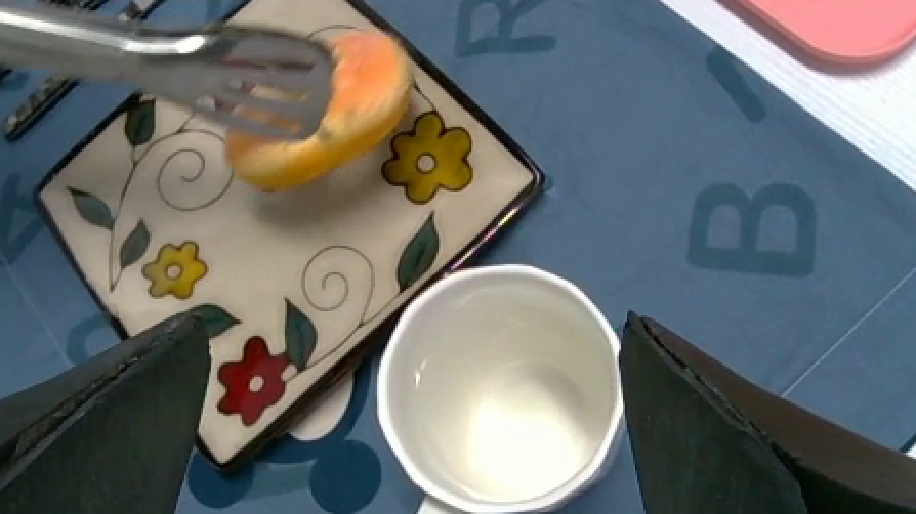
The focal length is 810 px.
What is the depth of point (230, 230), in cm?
42.7
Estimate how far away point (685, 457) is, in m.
0.114
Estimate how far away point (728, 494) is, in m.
0.098
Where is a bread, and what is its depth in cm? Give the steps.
Position in the image: (339, 107)
Edge pixels: (257, 184), (400, 47)
Span in pixels = √((400 - 257)² + (184 - 47)²) = 198 px
Actual span ≈ 9.3 cm
Depth = focal length · actual span / span in pixels = 810 · 9.3 / 198 = 38.0 cm
